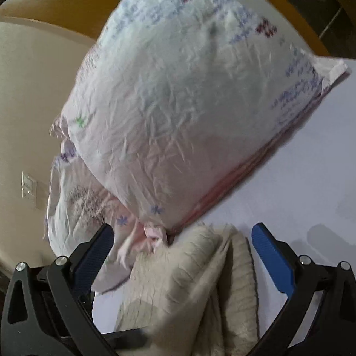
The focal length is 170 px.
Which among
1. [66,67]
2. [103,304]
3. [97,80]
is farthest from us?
[103,304]

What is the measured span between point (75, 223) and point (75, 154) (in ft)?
0.562

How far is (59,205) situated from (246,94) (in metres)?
0.459

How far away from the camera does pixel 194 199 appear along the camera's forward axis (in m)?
0.275

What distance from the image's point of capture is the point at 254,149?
0.224 m

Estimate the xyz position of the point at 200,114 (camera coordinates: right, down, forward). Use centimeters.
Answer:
(2.7, -7.5, 19.0)

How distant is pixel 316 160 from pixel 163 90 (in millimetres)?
197

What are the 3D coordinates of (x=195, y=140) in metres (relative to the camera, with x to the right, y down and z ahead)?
(0.022, -0.048, 0.210)

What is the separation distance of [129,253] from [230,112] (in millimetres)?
351

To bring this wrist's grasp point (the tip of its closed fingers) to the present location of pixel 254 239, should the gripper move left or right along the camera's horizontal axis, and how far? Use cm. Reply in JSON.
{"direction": "right", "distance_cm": 4.8}

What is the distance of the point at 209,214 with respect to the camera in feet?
0.908

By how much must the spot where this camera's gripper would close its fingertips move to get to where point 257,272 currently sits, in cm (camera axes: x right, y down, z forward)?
(8.1, 6.4, 1.7)

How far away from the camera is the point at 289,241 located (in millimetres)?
131

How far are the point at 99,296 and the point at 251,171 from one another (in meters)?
0.775

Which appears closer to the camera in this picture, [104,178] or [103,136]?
[103,136]

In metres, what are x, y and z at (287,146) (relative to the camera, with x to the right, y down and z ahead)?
(0.153, -0.045, 0.196)

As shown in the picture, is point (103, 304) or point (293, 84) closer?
point (293, 84)

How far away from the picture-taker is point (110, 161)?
9.77 inches

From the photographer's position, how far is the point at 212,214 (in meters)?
0.271

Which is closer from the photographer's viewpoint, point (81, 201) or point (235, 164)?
point (235, 164)

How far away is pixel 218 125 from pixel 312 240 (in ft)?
0.550

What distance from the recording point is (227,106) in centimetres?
18.3

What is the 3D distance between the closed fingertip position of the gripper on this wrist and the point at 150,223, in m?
0.210

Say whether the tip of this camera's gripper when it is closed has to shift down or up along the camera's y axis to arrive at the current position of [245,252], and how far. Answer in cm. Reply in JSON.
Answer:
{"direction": "down", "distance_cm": 4.4}

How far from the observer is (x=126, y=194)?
0.904 ft

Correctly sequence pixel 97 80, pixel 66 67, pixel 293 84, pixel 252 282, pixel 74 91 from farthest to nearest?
pixel 66 67
pixel 74 91
pixel 97 80
pixel 293 84
pixel 252 282

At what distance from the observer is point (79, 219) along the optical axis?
347 millimetres
